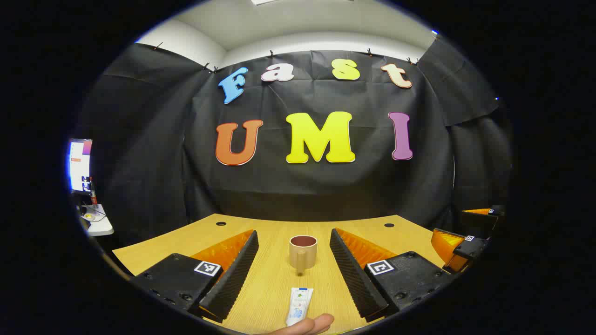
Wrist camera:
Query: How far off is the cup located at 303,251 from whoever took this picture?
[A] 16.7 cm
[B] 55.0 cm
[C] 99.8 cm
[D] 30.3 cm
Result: D
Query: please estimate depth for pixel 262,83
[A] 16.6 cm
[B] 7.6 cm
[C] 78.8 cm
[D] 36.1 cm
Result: C
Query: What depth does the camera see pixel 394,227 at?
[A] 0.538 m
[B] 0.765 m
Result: A
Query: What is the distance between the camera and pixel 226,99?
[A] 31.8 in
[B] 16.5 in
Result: A
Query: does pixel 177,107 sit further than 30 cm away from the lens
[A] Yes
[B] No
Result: A
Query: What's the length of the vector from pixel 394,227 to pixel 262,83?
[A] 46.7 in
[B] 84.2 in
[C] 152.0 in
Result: A
